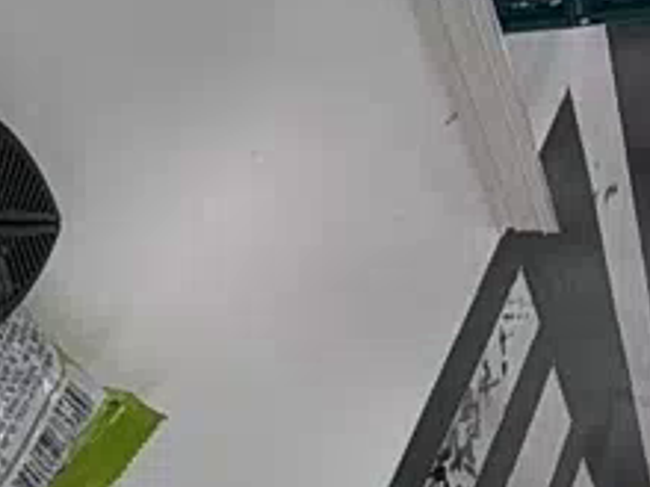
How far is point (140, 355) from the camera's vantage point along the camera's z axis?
0.268m

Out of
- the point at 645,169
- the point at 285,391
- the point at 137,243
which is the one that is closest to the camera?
the point at 137,243

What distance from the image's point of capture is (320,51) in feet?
1.121

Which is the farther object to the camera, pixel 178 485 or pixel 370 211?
pixel 370 211

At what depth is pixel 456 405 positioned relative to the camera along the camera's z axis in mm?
2368

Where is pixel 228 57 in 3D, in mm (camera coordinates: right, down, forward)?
(-45, -86, 289)

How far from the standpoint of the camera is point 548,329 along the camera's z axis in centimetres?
307.1

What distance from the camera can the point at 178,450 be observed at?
11.52 inches

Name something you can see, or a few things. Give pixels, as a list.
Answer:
- barcode [42,447]

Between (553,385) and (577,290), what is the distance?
486 millimetres

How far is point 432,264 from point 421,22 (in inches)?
6.56

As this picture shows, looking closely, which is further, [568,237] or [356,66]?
[568,237]

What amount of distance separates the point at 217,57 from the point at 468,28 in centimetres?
20.3

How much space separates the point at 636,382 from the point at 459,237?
469.3cm

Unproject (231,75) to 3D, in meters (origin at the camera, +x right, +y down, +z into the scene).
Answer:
(-0.044, -0.078, 0.292)

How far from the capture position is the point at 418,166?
0.437m

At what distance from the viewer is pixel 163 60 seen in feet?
0.850

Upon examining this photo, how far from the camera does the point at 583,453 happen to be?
380.2cm
